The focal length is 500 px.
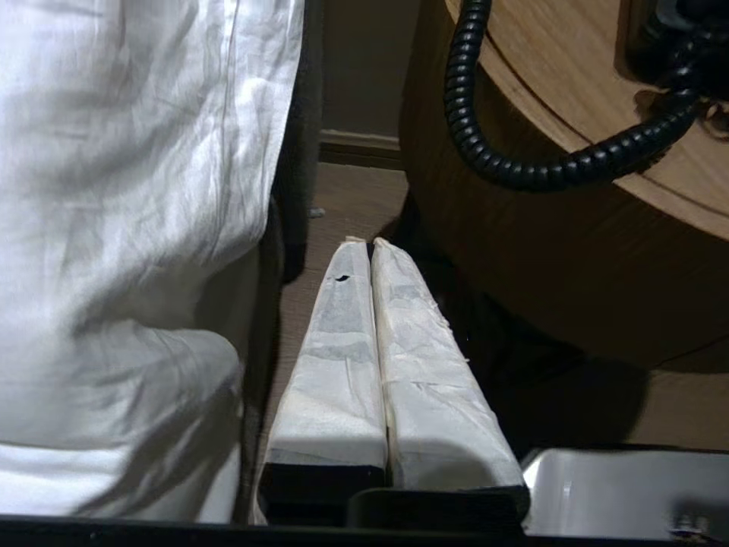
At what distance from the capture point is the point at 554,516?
499 millimetres

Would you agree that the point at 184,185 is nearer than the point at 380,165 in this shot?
Yes

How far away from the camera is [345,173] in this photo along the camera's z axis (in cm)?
90.9

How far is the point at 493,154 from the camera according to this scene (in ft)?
0.795

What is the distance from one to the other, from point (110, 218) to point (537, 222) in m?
0.216

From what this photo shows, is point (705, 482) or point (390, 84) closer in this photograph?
point (705, 482)

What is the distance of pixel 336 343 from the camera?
9.2 cm

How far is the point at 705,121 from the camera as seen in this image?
0.261 meters

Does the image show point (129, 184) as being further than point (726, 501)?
No

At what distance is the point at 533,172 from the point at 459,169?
8.0 cm

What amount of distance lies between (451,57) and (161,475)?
0.252 metres

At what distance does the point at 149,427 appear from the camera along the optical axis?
0.199m

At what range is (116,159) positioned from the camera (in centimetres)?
19.1

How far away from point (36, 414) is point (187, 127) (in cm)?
14.0

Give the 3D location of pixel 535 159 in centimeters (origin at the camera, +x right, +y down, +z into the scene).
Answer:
(8.3, -5.5, 25.1)

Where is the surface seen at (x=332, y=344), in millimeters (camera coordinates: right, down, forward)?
(-6, 13, 92)

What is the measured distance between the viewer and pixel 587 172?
22.7 centimetres
